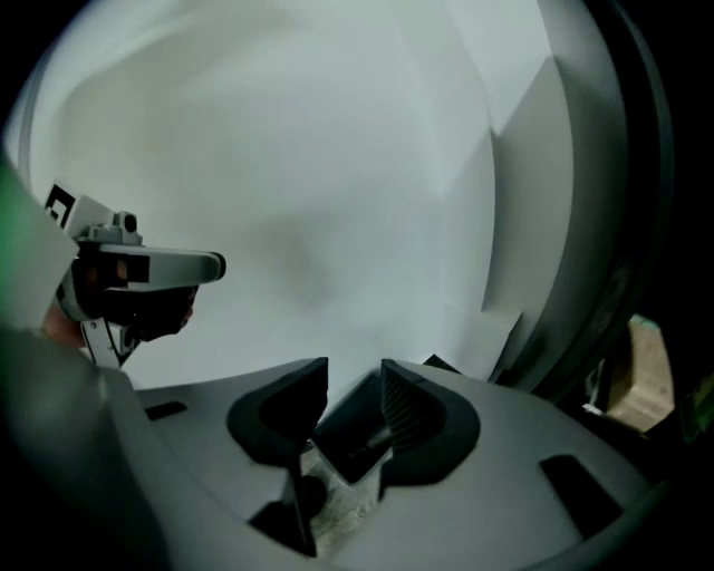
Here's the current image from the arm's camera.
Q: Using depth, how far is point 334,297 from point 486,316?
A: 45.3 cm
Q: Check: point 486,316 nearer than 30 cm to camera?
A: no
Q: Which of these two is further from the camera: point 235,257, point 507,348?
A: point 507,348
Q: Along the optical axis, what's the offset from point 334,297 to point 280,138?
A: -14.2 cm
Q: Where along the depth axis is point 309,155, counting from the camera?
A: 23.9 cm
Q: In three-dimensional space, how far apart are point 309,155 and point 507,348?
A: 76.9 cm
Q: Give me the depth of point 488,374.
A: 45.6 cm
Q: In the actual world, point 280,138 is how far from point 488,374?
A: 83.7 cm
